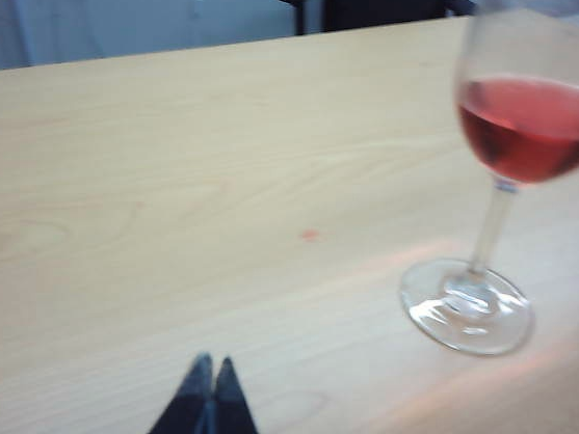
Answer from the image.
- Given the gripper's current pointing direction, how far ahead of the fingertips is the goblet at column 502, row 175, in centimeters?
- 12.7 centimeters
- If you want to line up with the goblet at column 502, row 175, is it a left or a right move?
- right
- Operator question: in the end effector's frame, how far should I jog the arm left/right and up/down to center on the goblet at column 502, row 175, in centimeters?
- right: 11.7 centimeters and down: 2.1 centimeters
